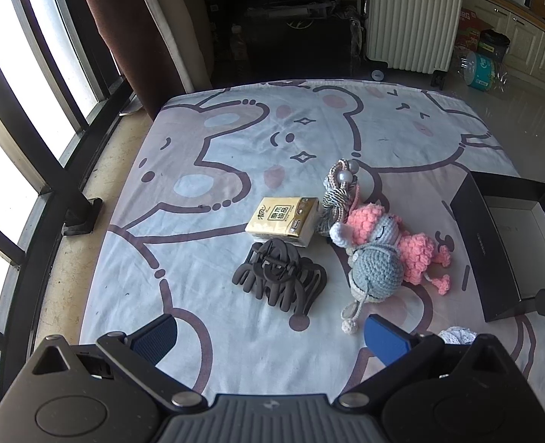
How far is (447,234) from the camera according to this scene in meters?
0.319

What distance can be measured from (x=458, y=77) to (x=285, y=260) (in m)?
1.312

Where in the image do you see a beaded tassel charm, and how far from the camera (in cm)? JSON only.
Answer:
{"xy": [337, 198], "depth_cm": 31.2}

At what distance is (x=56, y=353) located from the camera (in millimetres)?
65

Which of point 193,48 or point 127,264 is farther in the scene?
point 193,48

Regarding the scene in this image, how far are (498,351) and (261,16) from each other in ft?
3.225

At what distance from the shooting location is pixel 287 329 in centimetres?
27.1

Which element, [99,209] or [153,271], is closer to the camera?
[153,271]

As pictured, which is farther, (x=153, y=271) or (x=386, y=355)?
(x=153, y=271)

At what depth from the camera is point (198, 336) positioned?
27.4 centimetres

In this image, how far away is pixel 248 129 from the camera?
0.472 meters

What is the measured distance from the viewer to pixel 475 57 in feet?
2.718

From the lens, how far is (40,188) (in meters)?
0.359

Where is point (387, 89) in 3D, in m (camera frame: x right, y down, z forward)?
(0.243, -0.289, 0.527)

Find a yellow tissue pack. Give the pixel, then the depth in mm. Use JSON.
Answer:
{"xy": [282, 220], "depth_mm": 300}

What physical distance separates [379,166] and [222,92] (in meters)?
0.366

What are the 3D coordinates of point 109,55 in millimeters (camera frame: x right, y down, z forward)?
(-406, -434, 540)

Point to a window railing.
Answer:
(63,192)

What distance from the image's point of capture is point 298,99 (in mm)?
515

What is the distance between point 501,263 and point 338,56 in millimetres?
834
